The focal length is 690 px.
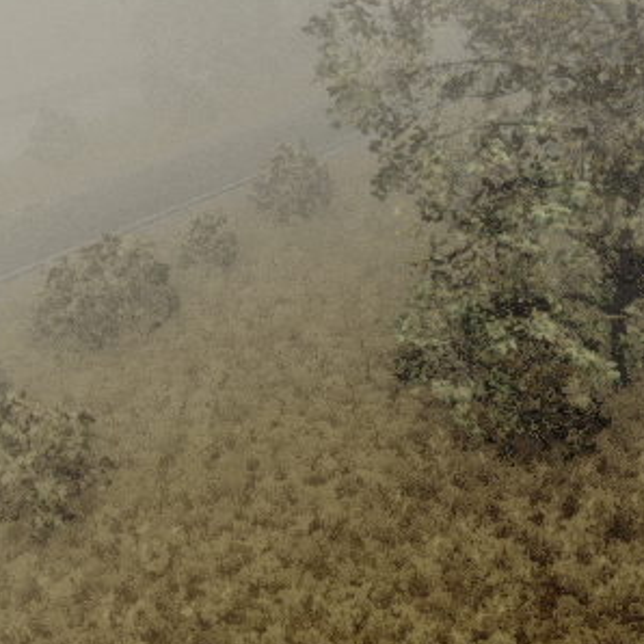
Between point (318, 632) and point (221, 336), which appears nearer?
point (318, 632)

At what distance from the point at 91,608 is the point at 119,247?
1122 cm

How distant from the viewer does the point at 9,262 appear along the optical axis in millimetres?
27171

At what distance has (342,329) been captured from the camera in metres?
20.2

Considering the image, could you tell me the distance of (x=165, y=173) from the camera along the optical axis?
3458 centimetres

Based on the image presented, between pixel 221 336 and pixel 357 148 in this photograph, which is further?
pixel 357 148

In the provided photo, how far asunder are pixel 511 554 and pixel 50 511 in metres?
8.96

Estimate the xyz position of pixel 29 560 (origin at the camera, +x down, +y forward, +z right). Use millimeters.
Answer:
(4827, 13155, -5937)

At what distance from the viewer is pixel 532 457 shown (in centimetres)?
1446

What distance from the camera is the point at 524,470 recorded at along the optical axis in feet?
47.0

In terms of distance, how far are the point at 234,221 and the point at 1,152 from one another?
27801mm

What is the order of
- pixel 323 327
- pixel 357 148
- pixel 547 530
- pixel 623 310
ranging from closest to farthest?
pixel 547 530
pixel 623 310
pixel 323 327
pixel 357 148

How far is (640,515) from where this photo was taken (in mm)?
13070

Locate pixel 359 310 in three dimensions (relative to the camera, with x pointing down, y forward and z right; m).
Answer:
(-0.33, 20.73, 0.96)

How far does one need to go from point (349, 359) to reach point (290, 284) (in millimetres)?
5131

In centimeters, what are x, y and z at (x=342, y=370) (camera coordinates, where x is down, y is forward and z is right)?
(127, 1817, 41)

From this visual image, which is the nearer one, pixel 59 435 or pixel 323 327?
pixel 59 435

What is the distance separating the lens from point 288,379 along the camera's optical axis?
17892 millimetres

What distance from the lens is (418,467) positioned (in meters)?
14.9

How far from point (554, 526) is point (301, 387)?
723 cm

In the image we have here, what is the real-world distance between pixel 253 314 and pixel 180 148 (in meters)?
21.3

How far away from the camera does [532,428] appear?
13947 mm

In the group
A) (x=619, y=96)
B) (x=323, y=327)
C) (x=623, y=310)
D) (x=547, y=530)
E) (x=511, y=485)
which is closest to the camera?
(x=619, y=96)
